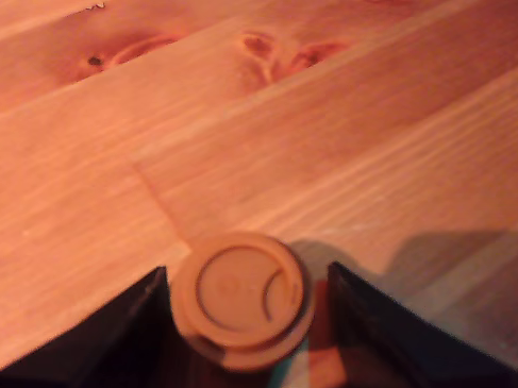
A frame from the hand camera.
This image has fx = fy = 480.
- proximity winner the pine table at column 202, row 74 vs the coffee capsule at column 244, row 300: The coffee capsule
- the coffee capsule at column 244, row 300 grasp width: 3.1 centimetres
